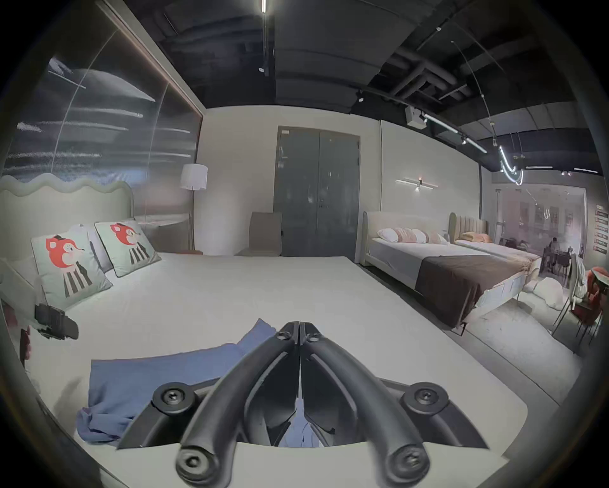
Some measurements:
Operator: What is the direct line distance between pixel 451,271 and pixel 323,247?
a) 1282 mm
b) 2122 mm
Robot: b
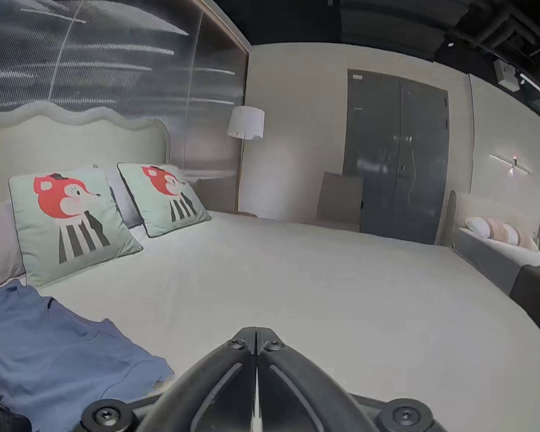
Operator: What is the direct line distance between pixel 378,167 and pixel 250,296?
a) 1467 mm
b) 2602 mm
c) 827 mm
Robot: b
